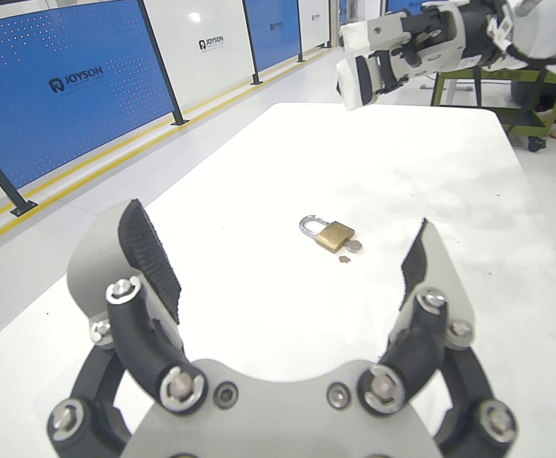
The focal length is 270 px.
What distance separates point 436,183 from the camera? Tell me briefly.
It's about 413 millimetres away.
Straight-line distance, point 233,176 to point 450,137? Tell me briefly.
454 millimetres
Who is nearer to the camera, point 198,24 or point 238,71? Tell me briefly.
Point 198,24, by the look of it.
Which of point 378,36 and point 101,271 is the camera farther from? Tell me briefly.
Farther: point 378,36
What's the camera depth reading for point 233,176? Tell me briefly.
516 millimetres from the camera.
What depth would a depth sensor at the camera report for point 450,137? Tell me briefly.
518 millimetres from the camera.
